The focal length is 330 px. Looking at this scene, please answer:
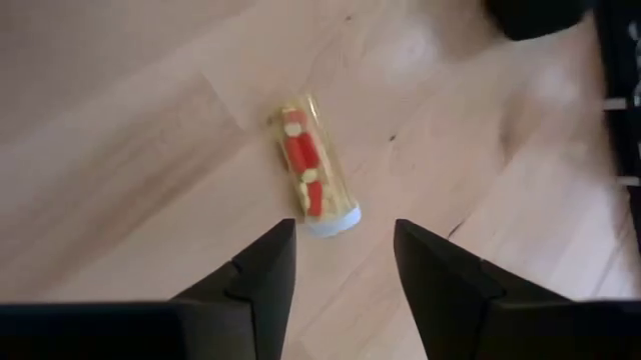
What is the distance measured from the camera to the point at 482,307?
0.199ft

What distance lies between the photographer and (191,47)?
13.0cm

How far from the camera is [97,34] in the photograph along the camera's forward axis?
0.11 meters

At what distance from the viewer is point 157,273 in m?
0.13

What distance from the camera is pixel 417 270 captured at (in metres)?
0.09

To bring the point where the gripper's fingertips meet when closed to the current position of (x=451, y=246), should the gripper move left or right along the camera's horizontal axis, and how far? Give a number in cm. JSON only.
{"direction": "right", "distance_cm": 2.3}

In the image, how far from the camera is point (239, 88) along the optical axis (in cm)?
14.1

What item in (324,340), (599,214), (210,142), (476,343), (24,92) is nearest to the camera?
(476,343)

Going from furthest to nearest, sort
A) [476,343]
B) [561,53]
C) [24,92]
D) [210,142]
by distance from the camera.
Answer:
[561,53] > [210,142] > [24,92] > [476,343]

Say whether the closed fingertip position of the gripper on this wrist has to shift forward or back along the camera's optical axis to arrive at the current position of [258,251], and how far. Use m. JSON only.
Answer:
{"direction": "back", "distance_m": 0.031}

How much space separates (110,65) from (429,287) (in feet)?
0.42

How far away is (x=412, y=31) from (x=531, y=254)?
23.2 centimetres

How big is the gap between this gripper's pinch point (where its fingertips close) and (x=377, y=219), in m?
0.08

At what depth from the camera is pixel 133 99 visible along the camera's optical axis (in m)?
0.12

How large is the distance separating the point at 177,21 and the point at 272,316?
4.59 inches

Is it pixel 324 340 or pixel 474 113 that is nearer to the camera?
pixel 324 340

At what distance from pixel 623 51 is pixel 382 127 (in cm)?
32.6

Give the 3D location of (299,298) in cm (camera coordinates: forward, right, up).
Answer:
(16.5, -1.0, -6.1)

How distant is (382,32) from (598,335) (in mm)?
175

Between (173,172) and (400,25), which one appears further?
(400,25)

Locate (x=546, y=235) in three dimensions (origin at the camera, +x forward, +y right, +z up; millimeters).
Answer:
(308, 217, -54)

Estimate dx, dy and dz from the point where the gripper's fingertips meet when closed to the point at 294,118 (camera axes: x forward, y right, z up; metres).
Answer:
(0.042, -0.022, 0.047)

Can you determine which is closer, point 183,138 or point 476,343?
point 476,343

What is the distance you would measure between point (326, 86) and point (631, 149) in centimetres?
40.6

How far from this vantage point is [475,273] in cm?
6.8

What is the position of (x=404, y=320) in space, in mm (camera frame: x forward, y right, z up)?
(209, 55, -91)

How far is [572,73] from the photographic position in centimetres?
31.2
